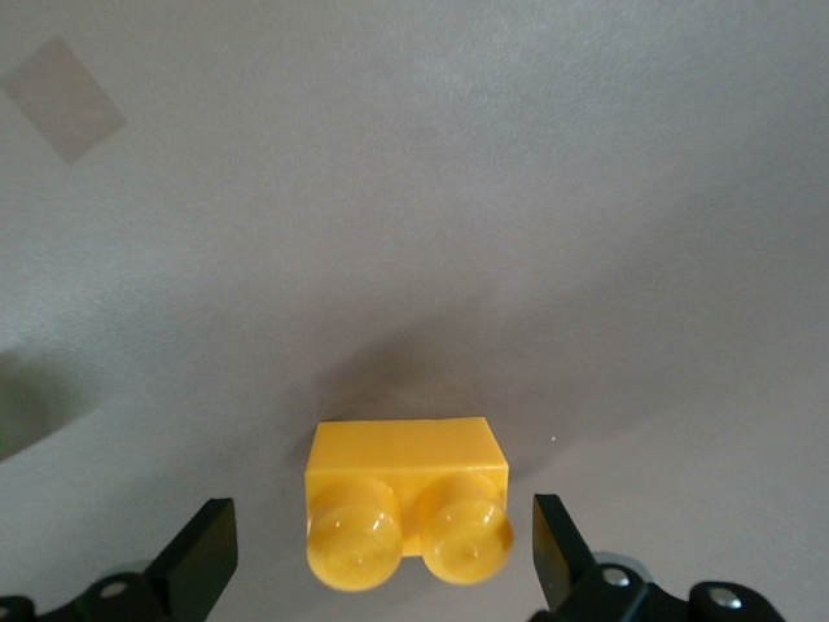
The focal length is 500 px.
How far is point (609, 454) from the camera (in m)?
0.20
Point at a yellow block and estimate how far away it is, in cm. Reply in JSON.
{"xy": [416, 486], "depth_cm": 15.3}
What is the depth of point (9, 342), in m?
0.17
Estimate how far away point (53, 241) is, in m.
0.16
